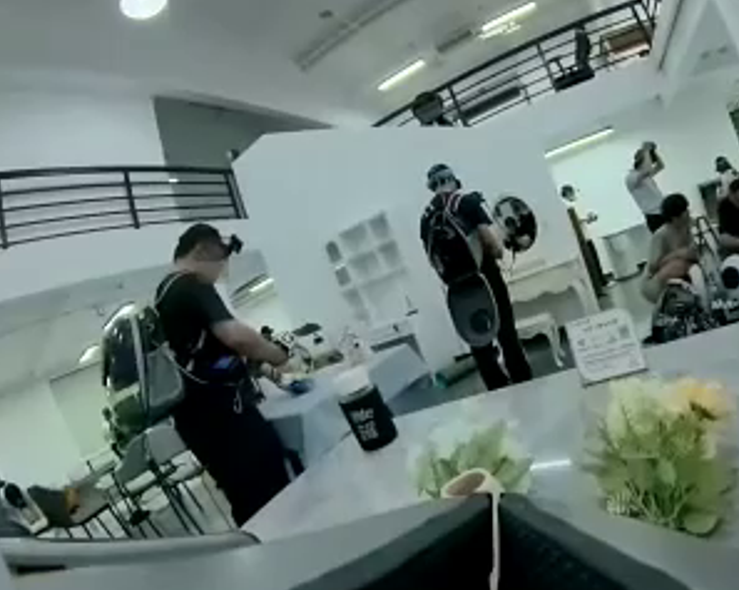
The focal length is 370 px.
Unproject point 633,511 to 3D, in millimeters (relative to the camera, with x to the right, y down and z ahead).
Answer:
(197, 176, 219)

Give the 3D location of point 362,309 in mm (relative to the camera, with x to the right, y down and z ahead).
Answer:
(-83, 159, 4112)

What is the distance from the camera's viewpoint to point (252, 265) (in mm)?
4552

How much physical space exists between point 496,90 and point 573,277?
10.270ft

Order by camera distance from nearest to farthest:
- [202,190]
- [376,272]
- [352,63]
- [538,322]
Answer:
[538,322] → [376,272] → [202,190] → [352,63]

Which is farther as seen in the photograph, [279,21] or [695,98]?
[279,21]

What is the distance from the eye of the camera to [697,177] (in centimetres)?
336.1

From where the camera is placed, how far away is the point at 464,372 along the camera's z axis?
3.549 m

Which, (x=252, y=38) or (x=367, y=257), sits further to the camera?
(x=252, y=38)

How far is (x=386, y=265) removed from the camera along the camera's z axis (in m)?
3.989

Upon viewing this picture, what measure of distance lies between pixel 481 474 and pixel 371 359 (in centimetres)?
156.7

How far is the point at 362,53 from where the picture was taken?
17.941ft

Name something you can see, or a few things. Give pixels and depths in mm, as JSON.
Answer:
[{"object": "yellow flowers", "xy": [663, 451], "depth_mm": 217}]

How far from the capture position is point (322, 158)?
4.184m

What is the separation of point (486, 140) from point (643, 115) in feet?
7.480

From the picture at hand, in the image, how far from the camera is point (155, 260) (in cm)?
426.1

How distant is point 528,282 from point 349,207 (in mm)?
2054

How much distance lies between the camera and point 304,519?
1.845ft
